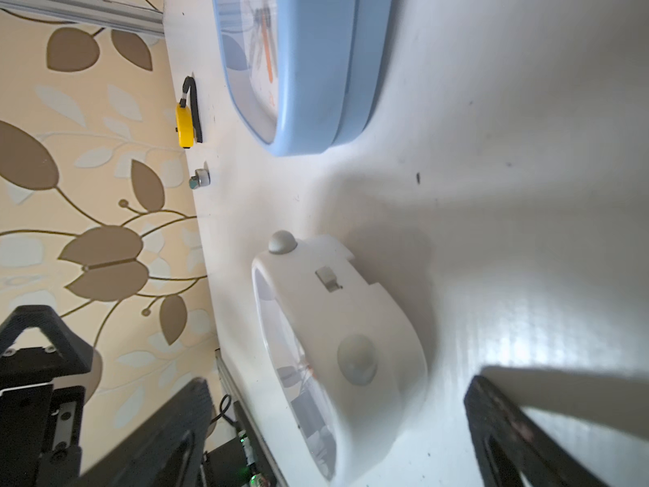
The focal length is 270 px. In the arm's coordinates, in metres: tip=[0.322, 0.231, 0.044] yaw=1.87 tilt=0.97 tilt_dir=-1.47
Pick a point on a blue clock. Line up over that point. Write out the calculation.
Blue clock: pixel (301, 49)
Going straight down, the gripper lands at: (410, 349)
Gap right in the picture ~ -0.019 m
Gap up in the picture ~ 0.102 m
Picture right, in the arm's axes = (cos(yaw), sin(yaw)) = (cos(1.87), sin(1.87)) = (-0.295, 0.956)
Picture up, in the arm's axes = (-sin(yaw), cos(yaw)) = (-0.956, -0.295)
Move = gap right * picture right + gap up * picture up = -0.019 * (-0.295, 0.956) + 0.102 * (-0.956, -0.295) = (-0.092, -0.048) m
Target = tip + move = (0.322, 0.231) + (-0.092, -0.048) = (0.230, 0.183) m
Length of the move = sqrt((-0.092)**2 + (-0.048)**2) = 0.104 m
Lined up before moving (within 0.02 m)? 0.104 >= 0.02, so no
